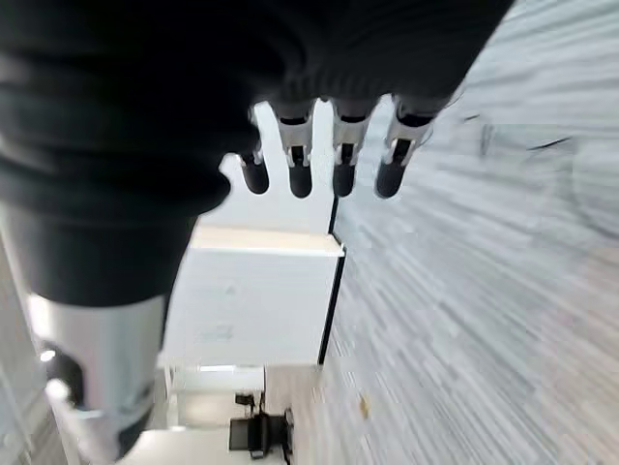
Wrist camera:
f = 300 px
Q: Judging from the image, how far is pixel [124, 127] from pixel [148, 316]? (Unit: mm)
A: 43 mm
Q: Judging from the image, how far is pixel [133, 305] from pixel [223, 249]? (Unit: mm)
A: 1769 mm
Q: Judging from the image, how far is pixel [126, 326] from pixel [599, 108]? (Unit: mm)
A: 815 mm
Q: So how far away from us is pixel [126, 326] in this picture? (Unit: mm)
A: 70 mm
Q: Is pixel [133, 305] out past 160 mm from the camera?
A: No
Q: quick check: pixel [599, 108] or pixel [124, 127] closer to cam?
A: Pixel [124, 127]
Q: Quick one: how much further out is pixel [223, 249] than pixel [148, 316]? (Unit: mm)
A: 1723 mm
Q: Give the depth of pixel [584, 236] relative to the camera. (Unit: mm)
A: 579 mm
